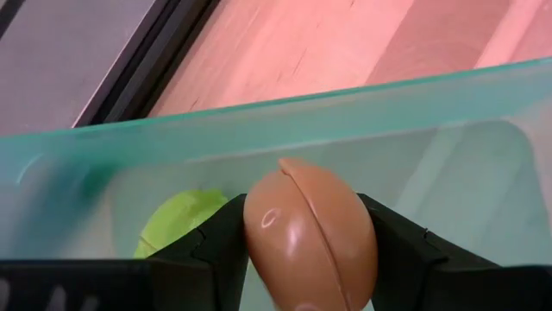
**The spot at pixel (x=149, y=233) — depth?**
Roughly 12.0 centimetres.

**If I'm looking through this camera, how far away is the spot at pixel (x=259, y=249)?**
Roughly 7.6 centimetres.

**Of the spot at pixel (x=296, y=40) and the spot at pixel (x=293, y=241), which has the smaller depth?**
The spot at pixel (x=293, y=241).

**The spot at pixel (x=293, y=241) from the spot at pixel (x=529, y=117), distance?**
Roughly 15.5 centimetres.

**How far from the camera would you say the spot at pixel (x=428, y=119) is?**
Roughly 14.9 centimetres.

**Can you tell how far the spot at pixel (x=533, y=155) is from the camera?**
Roughly 14.4 centimetres.

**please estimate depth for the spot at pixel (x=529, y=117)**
Roughly 14.6 centimetres.

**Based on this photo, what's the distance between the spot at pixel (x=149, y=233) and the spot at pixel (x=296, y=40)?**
Roughly 12.5 centimetres.

